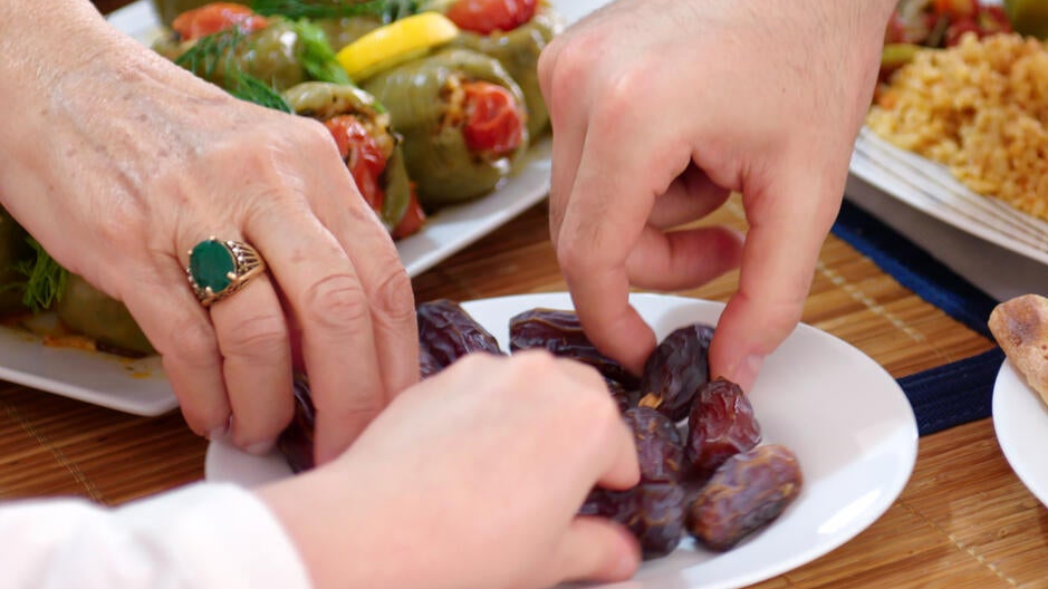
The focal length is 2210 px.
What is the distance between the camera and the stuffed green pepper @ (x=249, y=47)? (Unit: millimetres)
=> Estimated at 803 mm.
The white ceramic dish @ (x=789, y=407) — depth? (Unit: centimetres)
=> 65.4 cm.
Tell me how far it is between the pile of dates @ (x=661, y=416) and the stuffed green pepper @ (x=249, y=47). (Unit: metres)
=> That's roughly 0.268 m.
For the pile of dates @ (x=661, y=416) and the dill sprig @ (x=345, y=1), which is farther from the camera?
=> I think the dill sprig.
